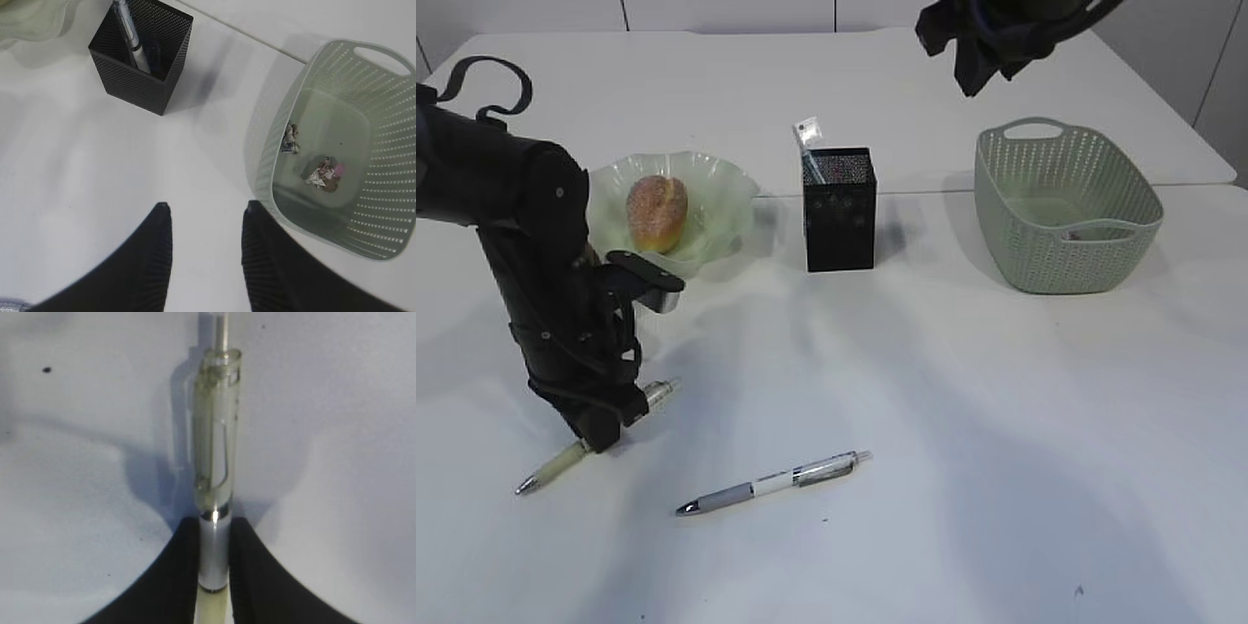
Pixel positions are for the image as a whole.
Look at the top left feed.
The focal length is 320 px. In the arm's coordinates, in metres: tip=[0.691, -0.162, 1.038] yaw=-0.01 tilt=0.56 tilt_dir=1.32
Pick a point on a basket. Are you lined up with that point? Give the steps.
Basket: at (348, 143)
Spot straight below the gripper: (171, 190)
Error right in the picture ≈ 0.227 m
Error up in the picture ≈ 0.057 m
Picture right, in the arm's axes = (cos(yaw), sin(yaw)) = (cos(-0.01), sin(-0.01)) = (1.000, -0.010)
Picture up, in the arm's axes = (-sin(yaw), cos(yaw)) = (0.010, 1.000)
Move = error right * picture right + error up * picture up = 0.227 * (1.000, -0.010) + 0.057 * (0.010, 1.000) = (0.228, 0.055) m
New position = tip + move = (0.691, -0.162) + (0.228, 0.055) = (0.919, -0.107) m
Length of the move = sqrt(0.228^2 + 0.055^2) = 0.235 m
Lined up (within 0.02 m)? 0.235 >= 0.02, so no
